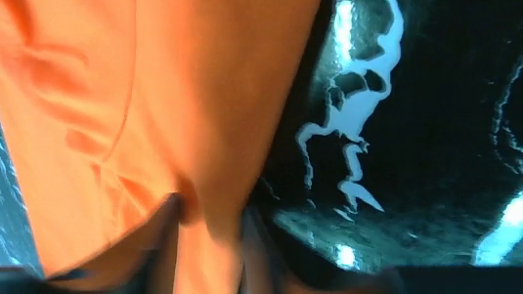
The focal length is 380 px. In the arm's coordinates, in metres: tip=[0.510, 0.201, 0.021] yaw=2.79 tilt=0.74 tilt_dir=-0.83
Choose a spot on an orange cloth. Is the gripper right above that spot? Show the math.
Orange cloth: at (142, 36)
Spot straight below the gripper: (209, 200)
Gap right in the picture ≈ -0.028 m
Gap up in the picture ≈ 0.059 m
Picture right, in the arm's axes = (cos(yaw), sin(yaw)) = (cos(2.79), sin(2.79)) = (-0.939, 0.344)
Picture up, in the arm's axes = (-sin(yaw), cos(yaw)) = (-0.344, -0.939)
Move = gap right · picture right + gap up · picture up = -0.028 · (-0.939, 0.344) + 0.059 · (-0.344, -0.939) = (0.006, -0.065) m
Target = tip + move = (0.510, 0.201) + (0.006, -0.065) = (0.516, 0.136) m
Length of the move = √(0.006² + (-0.065)²) = 0.065 m
Lined up (within 0.02 m)? 0.065 ≥ 0.02, so no
